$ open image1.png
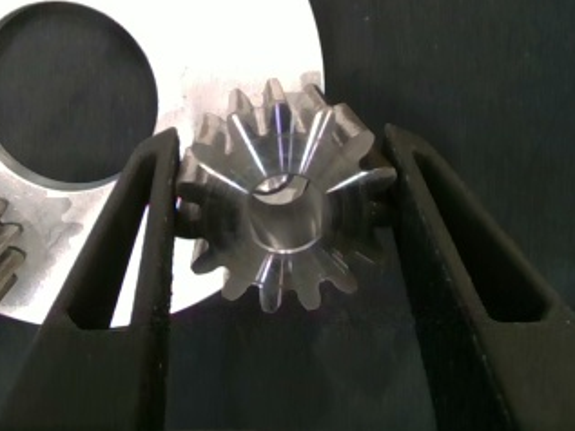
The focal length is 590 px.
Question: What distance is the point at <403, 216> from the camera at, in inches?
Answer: 4.2 inches.

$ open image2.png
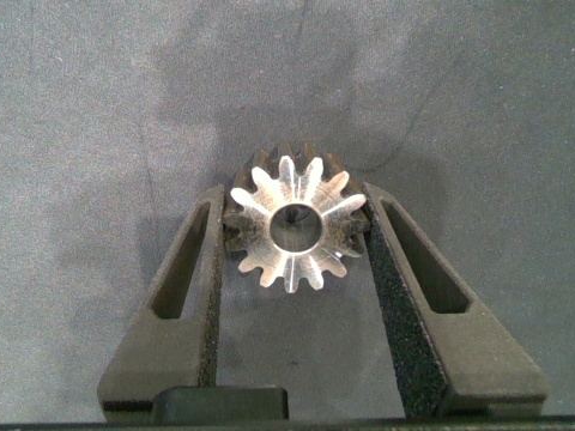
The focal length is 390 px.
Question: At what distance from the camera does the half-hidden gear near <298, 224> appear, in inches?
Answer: 4.7 inches.

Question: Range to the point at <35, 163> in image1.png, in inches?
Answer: 6.3 inches.

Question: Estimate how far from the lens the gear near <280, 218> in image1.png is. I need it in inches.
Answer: 4.2 inches.

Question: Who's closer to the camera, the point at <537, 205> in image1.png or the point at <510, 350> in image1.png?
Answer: The point at <510, 350> in image1.png.

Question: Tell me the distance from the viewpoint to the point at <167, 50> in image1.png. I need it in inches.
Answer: 5.7 inches.

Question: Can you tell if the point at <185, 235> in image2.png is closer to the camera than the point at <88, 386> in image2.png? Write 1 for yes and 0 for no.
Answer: 1

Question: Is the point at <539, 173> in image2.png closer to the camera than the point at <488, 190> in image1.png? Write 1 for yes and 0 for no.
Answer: 1

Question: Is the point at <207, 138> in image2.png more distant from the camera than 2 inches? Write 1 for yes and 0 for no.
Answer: 1

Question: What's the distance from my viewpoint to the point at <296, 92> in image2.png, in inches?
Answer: 4.7 inches.

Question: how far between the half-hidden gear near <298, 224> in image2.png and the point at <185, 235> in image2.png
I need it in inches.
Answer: 1.5 inches.

